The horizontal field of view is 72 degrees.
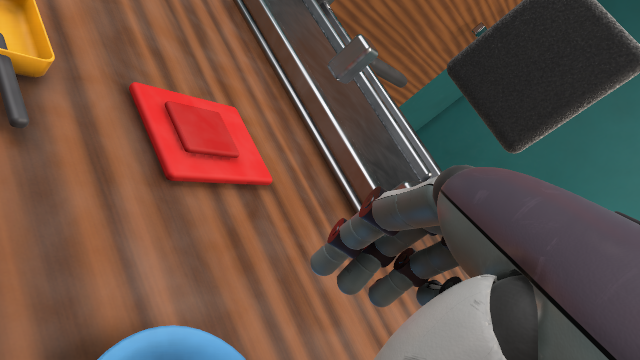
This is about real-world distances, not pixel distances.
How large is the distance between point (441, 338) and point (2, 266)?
10.25 inches

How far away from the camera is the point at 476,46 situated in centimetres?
175.6

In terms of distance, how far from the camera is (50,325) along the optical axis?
0.246 m

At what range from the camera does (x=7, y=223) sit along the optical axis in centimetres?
26.2

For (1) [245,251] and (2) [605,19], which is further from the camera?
(2) [605,19]

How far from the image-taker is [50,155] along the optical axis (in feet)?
1.021

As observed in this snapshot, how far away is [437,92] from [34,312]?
339.3cm

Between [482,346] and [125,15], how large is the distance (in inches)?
20.71

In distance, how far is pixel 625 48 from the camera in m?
1.488

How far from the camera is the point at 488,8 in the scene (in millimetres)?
2493

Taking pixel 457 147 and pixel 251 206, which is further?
pixel 457 147

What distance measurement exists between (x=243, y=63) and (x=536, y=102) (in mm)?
1348

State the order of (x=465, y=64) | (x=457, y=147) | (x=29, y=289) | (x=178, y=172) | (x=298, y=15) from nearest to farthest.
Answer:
(x=29, y=289) → (x=178, y=172) → (x=298, y=15) → (x=465, y=64) → (x=457, y=147)

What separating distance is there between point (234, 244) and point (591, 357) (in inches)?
14.09

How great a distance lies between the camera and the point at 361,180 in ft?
2.013

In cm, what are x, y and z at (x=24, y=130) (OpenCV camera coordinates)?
(-20.7, -3.5, 30.8)

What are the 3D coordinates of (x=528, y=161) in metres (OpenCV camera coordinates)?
(1.610, -0.143, 3.394)

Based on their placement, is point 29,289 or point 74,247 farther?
point 74,247

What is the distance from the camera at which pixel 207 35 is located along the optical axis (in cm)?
61.3

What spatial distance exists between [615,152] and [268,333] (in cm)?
347.3

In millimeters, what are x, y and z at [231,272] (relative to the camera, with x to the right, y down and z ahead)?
(-75, 79, 374)

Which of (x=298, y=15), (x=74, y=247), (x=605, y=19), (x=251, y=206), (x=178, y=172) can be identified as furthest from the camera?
(x=605, y=19)

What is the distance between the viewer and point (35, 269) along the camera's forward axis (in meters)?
0.258
